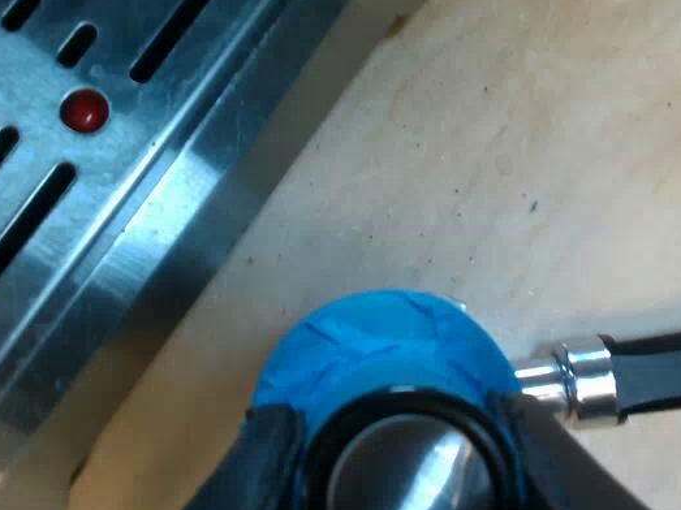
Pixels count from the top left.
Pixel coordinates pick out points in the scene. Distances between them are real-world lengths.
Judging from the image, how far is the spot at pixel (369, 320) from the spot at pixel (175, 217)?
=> 0.070 m
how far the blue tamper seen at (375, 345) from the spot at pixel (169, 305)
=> 0.085 m
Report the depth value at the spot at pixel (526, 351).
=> 0.235 m
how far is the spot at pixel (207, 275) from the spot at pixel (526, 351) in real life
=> 0.098 m
